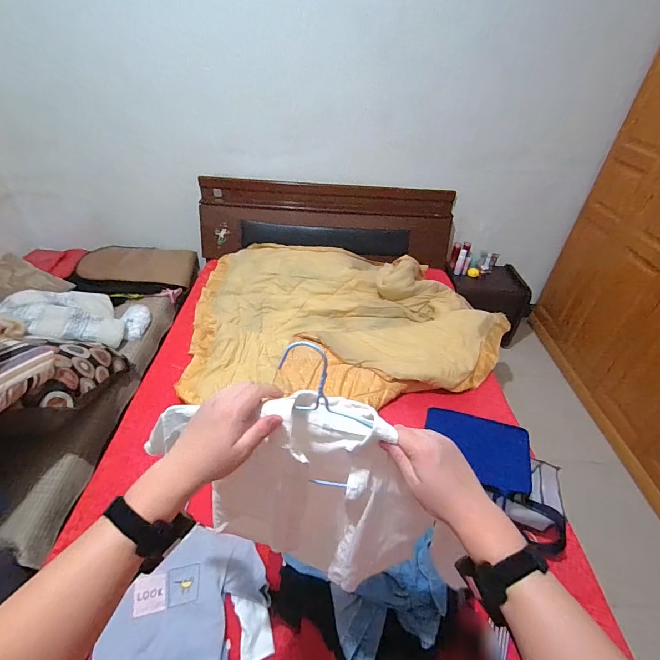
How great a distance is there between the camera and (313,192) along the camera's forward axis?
232.2 centimetres

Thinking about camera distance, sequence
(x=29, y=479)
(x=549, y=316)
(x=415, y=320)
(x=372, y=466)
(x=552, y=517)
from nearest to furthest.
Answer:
(x=372, y=466)
(x=552, y=517)
(x=29, y=479)
(x=415, y=320)
(x=549, y=316)

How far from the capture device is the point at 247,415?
450mm

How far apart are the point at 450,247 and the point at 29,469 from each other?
2.38m

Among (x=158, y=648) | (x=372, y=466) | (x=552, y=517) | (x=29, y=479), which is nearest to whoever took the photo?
(x=372, y=466)

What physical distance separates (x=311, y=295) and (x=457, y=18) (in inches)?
66.90

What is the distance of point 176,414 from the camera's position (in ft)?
1.70

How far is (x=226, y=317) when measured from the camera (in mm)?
1845

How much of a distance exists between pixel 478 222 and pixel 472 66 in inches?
34.53

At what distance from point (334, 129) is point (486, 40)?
3.261 feet

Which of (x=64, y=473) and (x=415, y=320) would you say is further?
(x=415, y=320)

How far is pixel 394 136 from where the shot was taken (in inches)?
94.78

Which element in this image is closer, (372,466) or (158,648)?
(372,466)

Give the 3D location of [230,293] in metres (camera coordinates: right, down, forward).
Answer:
(-0.541, -0.200, 1.994)

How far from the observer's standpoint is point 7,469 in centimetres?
111.0

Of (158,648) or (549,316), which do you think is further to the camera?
(549,316)

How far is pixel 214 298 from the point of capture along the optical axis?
1957 mm

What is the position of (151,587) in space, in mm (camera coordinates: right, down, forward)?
(-456, 657, 937)

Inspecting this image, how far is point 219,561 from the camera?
3.233 ft

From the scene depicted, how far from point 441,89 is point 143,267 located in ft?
6.83

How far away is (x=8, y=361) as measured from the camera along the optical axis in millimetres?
1008

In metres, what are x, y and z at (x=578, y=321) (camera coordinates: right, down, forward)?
(1.555, -0.050, 2.296)

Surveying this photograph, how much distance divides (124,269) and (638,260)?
2.83 meters
